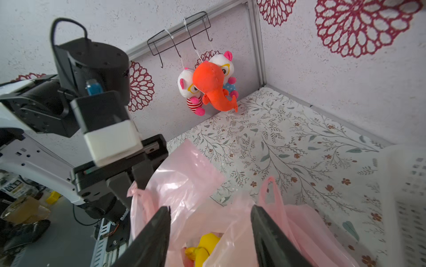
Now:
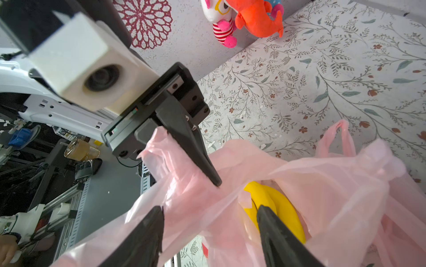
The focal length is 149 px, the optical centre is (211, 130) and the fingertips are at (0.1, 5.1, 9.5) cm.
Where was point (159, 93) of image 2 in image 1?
[139, 153]
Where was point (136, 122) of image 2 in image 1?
[110, 172]
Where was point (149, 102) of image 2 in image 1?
[128, 157]
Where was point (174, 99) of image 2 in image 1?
[148, 161]
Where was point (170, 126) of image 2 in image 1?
[140, 182]
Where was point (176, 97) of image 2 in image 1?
[149, 158]
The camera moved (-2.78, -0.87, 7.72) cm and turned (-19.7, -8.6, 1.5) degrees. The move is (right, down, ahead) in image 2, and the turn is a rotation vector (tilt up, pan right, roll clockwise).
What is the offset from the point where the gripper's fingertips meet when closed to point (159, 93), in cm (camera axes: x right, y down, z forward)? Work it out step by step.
Same point in image 1: (139, 153)
Lens distortion: small, but non-square pixels can throw off triangulation
Depth by eye ≈ 13.8 cm
Right of the camera ≈ -4.8 cm
Down from the camera ≈ -3.2 cm
From the fingertips = (right, down, depth) - fingertips = (-4.8, -3.2, 13.8) - (0.1, 5.1, 9.5) = (-4.9, -8.3, 4.3) cm
If I closed now, would that point be between the fingertips? no
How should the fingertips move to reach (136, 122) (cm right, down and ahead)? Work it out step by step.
Same point in image 1: (110, 172)
Lens distortion: small
Without the rotation = (110, 172) rotated by (19.7, 8.6, -1.5) degrees = (143, 120)
Parallax in x = 143 - 136 = 7 px, too small to triangulate
Depth by eye ≈ 13.3 cm
Right of the camera = (x - centre x) × depth / focal length = (136 - 211) × 13.3 / 149 = -6.7 cm
Down from the camera = (y - centre y) × depth / focal length = (122 - 130) × 13.3 / 149 = -0.7 cm
From the fingertips = (right, down, depth) - fingertips = (-6.7, -0.7, 13.3) - (0.1, 5.1, 9.5) = (-6.8, -5.8, 3.8) cm
If I closed now, would that point be between the fingertips? no
